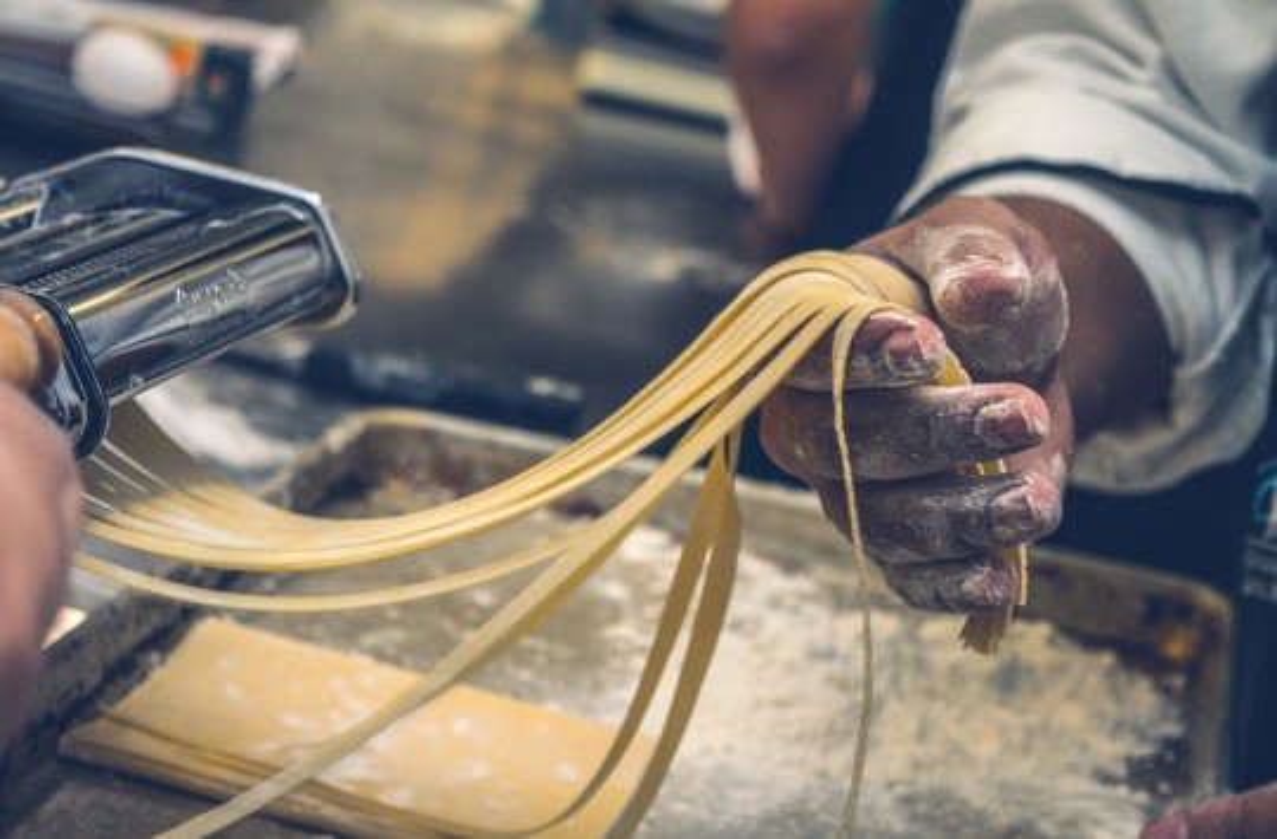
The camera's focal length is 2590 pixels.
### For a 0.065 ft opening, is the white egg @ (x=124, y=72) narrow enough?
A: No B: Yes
A: No

